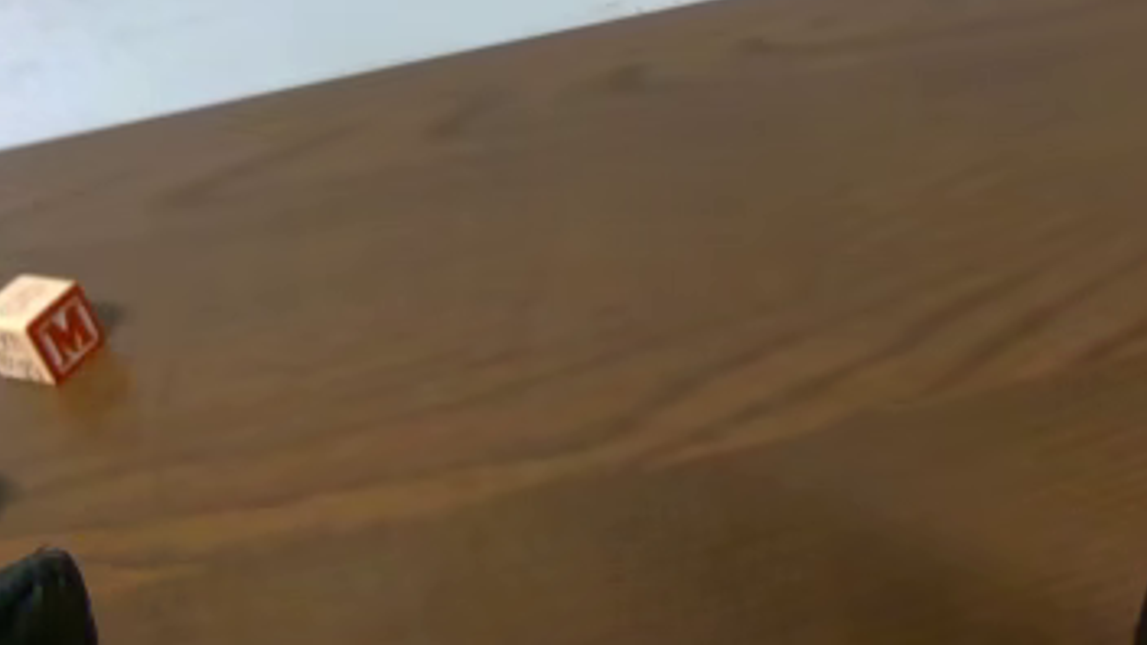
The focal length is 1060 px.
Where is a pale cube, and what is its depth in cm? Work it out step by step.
Position in the image: (37, 330)
Endpoints: (8, 284), (68, 373)
Apparent size = sqrt((68 - 8)^2 + (373 - 284)^2) = 107 px
Physical size: about 4.2 cm
Depth = focal length * physical size / apparent size = 1060 * 4.2 / 107 = 41.6 cm
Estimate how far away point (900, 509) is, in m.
0.30
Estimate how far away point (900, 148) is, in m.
0.46
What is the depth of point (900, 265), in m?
0.39
